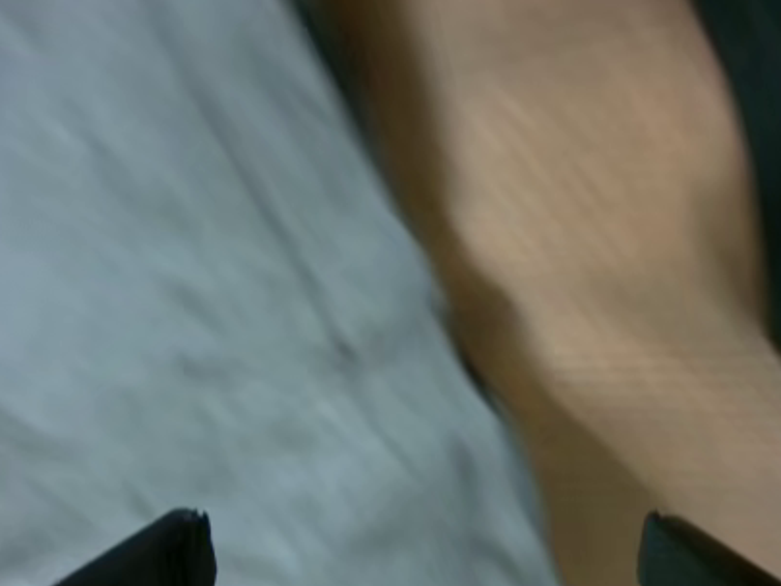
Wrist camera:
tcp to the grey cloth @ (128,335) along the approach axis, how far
Close to 105 mm.
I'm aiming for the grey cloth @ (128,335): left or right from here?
Easy: left.
